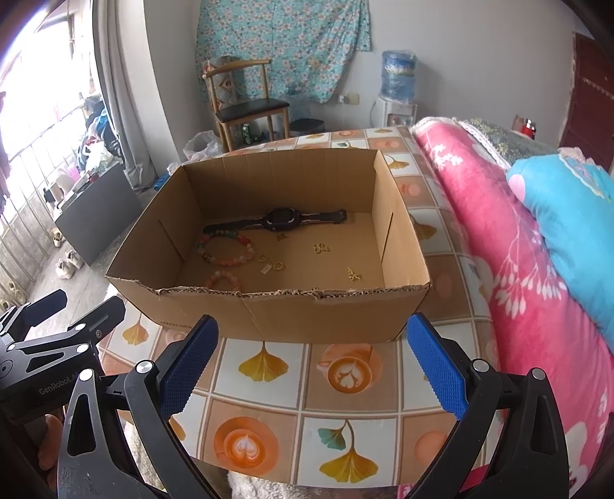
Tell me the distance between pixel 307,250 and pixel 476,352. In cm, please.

25.6cm

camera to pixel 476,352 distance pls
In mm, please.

Estimated at 202mm.

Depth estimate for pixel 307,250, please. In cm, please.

32.7cm from the camera.

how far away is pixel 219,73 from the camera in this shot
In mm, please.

Close to 1076mm.

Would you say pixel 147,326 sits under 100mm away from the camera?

No.

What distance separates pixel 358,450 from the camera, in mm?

161mm, roughly.

